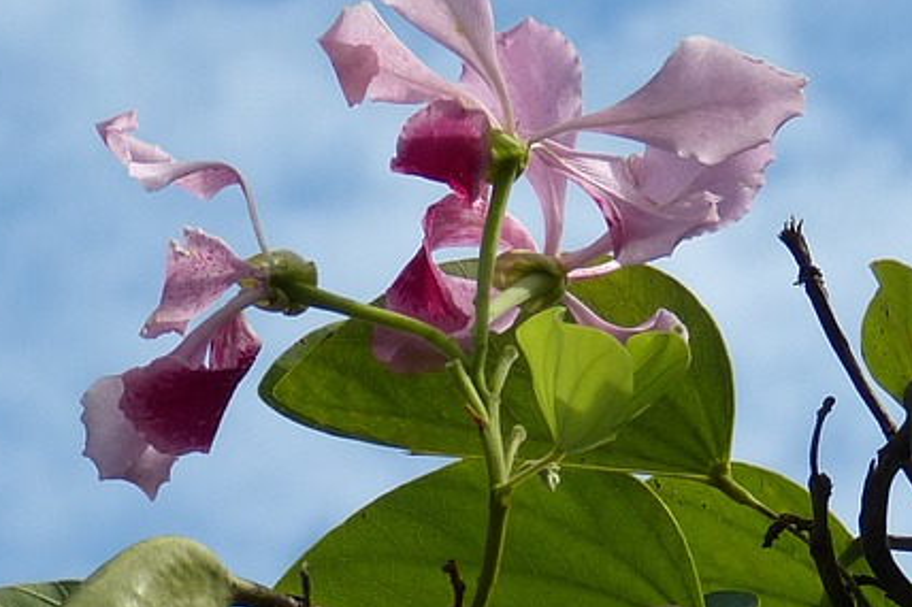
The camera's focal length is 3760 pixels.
Operator: the depth at the light green leaf @ column 412, row 588?
Robot: Approximately 68.6 centimetres.
Operator: the depth at the flower cluster @ column 471, row 162?
Robot: Approximately 62.2 centimetres.
Operator: the depth at the pink flower @ column 546, row 96?
Robot: Approximately 61.6 centimetres.
Operator: the depth at the pink petal @ column 704, row 103?
Robot: Approximately 61.4 centimetres.
Operator: the depth at the point at column 442, row 111?
Robot: Approximately 61.8 centimetres.
